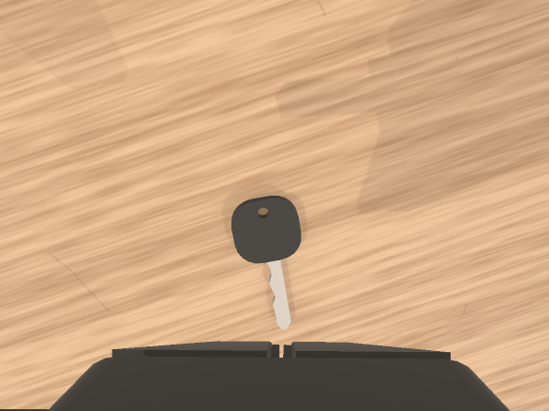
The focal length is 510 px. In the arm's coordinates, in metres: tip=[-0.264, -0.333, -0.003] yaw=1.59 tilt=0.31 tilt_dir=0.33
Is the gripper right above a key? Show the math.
Key: pixel (268, 242)
Spot straight below the gripper: (270, 271)
Offset right in the image: about -0.001 m
Offset up in the image: about 0.014 m
Image right, in the arm's axes = (cos(yaw), sin(yaw)) = (cos(1.59), sin(1.59)) = (-0.019, 1.000)
Image up, in the arm's axes = (-sin(yaw), cos(yaw)) = (-1.000, -0.019)
Move = offset right * image right + offset up * image up = -0.001 * (-0.019, 1.000) + 0.014 * (-1.000, -0.019) = (-0.014, -0.001) m
Goal = tip + move = (-0.264, -0.333) + (-0.014, -0.001) = (-0.278, -0.334) m
Length of the move = sqrt((-0.014)^2 + (-0.001)^2) = 0.014 m
Lined up (within 0.02 m)? 0.014 < 0.02, so yes
